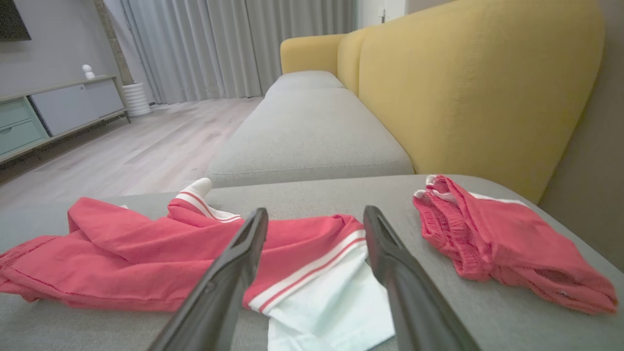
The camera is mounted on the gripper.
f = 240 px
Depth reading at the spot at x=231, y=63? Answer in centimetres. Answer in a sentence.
I'd estimate 326 cm.
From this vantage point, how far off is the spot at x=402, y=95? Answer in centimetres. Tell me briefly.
Close to 73 cm.
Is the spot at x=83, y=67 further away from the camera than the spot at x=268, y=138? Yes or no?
Yes
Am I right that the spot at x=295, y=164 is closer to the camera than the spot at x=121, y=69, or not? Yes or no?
Yes
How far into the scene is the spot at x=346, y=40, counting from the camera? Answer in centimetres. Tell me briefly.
Close to 190 cm.
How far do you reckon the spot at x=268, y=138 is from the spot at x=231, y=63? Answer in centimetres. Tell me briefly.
Roughly 318 cm.
